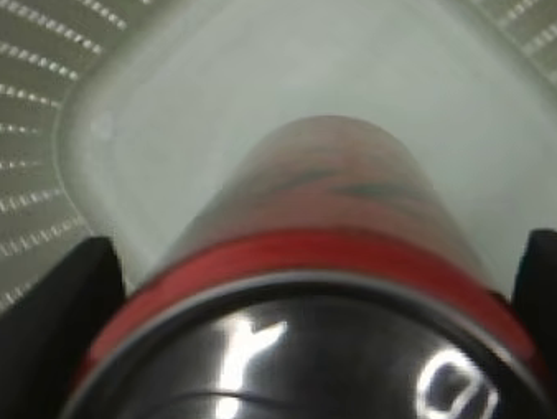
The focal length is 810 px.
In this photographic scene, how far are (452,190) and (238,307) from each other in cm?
15.9

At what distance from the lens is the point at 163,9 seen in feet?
0.76

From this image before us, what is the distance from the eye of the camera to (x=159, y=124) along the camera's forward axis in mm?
236

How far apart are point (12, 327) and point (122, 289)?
0.97 inches

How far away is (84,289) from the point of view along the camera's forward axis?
104 mm

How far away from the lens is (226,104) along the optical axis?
9.15 inches

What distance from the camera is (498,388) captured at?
0.08m

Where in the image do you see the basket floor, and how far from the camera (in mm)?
(345, 48), 227 mm

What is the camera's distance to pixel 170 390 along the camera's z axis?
79 mm

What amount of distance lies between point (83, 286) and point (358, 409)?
43 mm

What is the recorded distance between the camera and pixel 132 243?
24.0 centimetres

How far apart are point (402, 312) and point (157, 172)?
16.8cm

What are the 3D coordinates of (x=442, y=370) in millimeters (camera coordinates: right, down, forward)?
(15, 15, 77)

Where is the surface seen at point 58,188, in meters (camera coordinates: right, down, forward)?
(-0.062, -0.006, 0.233)

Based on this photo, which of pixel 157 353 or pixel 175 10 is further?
pixel 175 10

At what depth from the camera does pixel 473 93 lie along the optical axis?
22.6cm

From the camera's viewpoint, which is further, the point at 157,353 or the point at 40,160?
the point at 40,160
